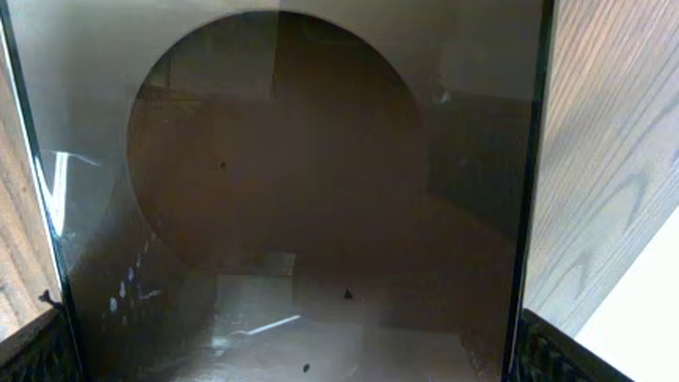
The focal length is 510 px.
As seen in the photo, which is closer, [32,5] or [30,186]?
[32,5]

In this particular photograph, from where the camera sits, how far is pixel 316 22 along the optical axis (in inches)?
2.80

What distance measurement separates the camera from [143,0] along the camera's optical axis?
0.070 m

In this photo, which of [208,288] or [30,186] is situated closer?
[208,288]

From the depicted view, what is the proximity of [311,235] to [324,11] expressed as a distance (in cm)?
3.4

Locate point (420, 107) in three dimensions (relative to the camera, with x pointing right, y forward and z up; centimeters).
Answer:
(1.2, 7.6, 1.2)

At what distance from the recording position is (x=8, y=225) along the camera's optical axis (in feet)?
0.609

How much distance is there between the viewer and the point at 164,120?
76mm

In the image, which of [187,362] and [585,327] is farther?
[585,327]

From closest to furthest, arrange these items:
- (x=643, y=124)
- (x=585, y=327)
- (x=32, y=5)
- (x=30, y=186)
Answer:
(x=32, y=5) → (x=30, y=186) → (x=643, y=124) → (x=585, y=327)

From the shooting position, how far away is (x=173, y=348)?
8.9 cm

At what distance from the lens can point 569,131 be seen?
1.013 feet

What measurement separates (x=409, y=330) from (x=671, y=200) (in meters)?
0.484

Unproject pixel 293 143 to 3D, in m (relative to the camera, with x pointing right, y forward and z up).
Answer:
(-0.007, 0.077, 0.007)

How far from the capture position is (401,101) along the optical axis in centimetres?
7.5

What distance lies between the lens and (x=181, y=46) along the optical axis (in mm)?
72

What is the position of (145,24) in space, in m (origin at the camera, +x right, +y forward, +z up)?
(-0.028, 0.071, 0.024)

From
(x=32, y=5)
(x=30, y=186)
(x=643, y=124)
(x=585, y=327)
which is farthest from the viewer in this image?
(x=585, y=327)

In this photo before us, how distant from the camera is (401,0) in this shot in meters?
0.070

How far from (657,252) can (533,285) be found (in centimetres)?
15.7

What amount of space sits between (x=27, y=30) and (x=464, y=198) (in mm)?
71
